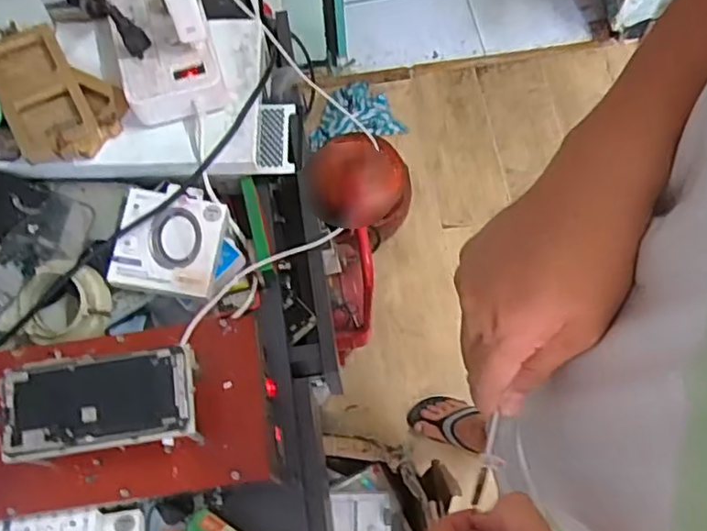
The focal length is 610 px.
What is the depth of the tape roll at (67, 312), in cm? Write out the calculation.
Edges: (19, 302), (113, 302)
Physical size ~ 9.7 cm
Size in the image = 113 - 19 = 94 px
Distance from the camera = focal length * physical size / size in the image = 610 * 9.7 / 94 = 62.9 cm
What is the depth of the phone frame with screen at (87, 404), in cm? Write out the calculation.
Edges: (2, 415), (194, 391)
Physical size ~ 16.5 cm
Size in the image = sqrt((194 - 2)**2 + (415 - 391)**2) = 193 px
Distance from the camera = focal length * physical size / size in the image = 610 * 16.5 / 193 = 52.2 cm
